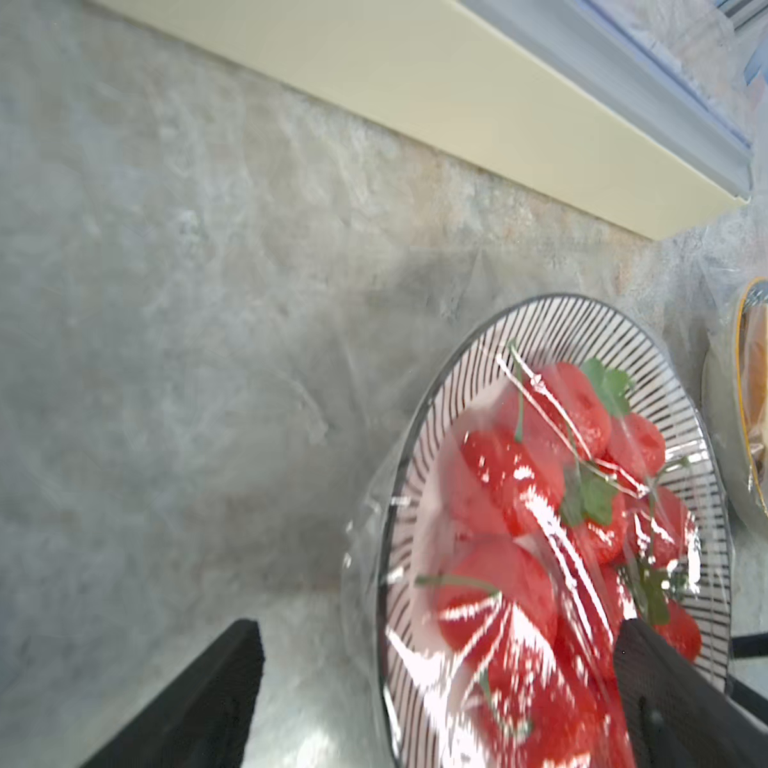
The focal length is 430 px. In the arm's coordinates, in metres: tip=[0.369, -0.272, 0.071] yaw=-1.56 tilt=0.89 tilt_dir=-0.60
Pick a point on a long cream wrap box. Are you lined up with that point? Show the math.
Long cream wrap box: pixel (434, 98)
Going straight down, the gripper lands at: (394, 612)
Error right in the image ≈ 0.016 m
Error up in the image ≈ 0.165 m
Image right, in the arm's axes = (cos(yaw), sin(yaw)) = (cos(-1.56), sin(-1.56)) = (0.011, -1.000)
Image up, in the arm's axes = (-sin(yaw), cos(yaw)) = (1.000, 0.011)
Move = error right × image right + error up × image up = 0.016 × (0.011, -1.000) + 0.165 × (1.000, 0.011) = (0.165, -0.014) m
New position = tip + move = (0.369, -0.272) + (0.165, -0.014) = (0.534, -0.286) m
Length of the move = √(0.165² + (-0.014)²) = 0.166 m
Lined up (within 0.02 m)? 0.166 ≥ 0.02, so no
